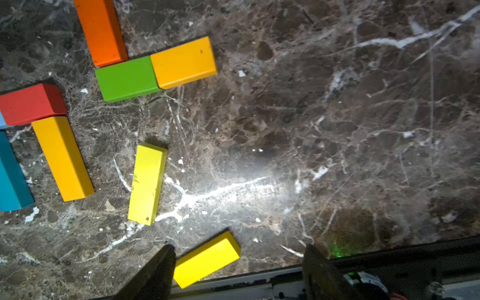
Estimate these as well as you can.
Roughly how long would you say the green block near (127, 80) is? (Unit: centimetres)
6.0
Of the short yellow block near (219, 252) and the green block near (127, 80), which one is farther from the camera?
short yellow block
